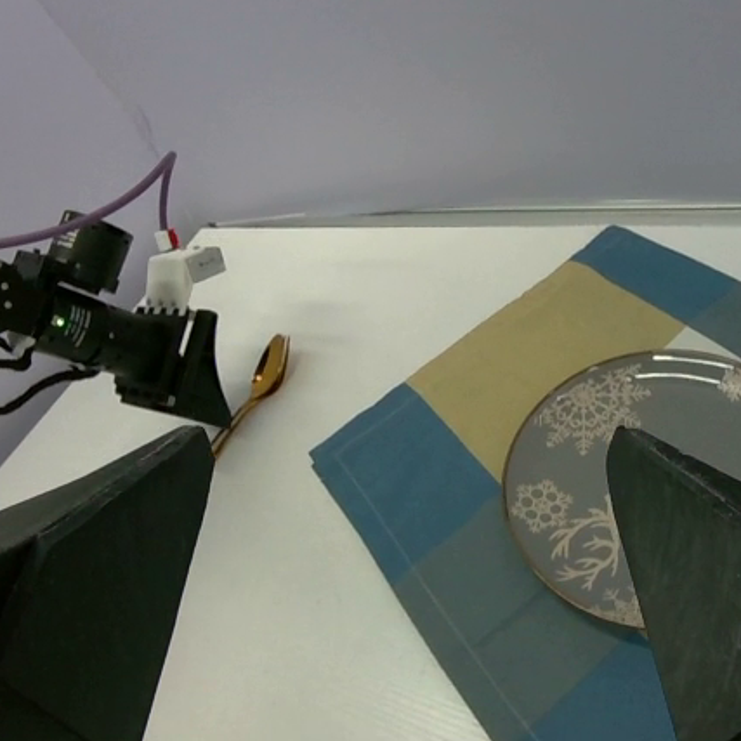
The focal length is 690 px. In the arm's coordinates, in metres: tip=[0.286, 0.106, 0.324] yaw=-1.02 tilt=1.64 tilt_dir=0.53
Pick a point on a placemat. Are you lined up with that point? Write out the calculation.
Placemat: pixel (559, 684)
Where the gripper would land, going straight down: below the image
Error right in the image ≈ -0.032 m
Error up in the image ≈ 0.056 m
Image right, in the arm's axes = (cos(yaw), sin(yaw)) = (cos(-1.02), sin(-1.02)) = (0.523, -0.852)
Image up, in the arm's axes = (-sin(yaw), cos(yaw)) = (0.852, 0.523)
Move = error right × image right + error up × image up = -0.032 × (0.523, -0.852) + 0.056 × (0.852, 0.523) = (0.031, 0.057) m
New position = tip + move = (0.286, 0.106) + (0.031, 0.057) = (0.317, 0.163) m
Distance to move = √(0.031² + 0.057²) = 0.065 m
Lined up (within 0.02 m)? 0.065 ≥ 0.02, so no
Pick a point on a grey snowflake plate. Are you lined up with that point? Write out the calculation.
Grey snowflake plate: pixel (710, 405)
Where the gripper would land, going straight down: below the image
Error right in the image ≈ 0.105 m
Error up in the image ≈ 0.226 m
Image right, in the arm's axes = (cos(yaw), sin(yaw)) = (cos(-1.02), sin(-1.02)) = (0.523, -0.852)
Image up, in the arm's axes = (-sin(yaw), cos(yaw)) = (0.852, 0.523)
Move = error right × image right + error up × image up = 0.105 × (0.523, -0.852) + 0.226 × (0.852, 0.523) = (0.247, 0.029) m
New position = tip + move = (0.286, 0.106) + (0.247, 0.029) = (0.533, 0.135) m
Distance to move = √(0.247² + 0.029²) = 0.249 m
Lined up (within 0.02 m)? 0.249 ≥ 0.02, so no
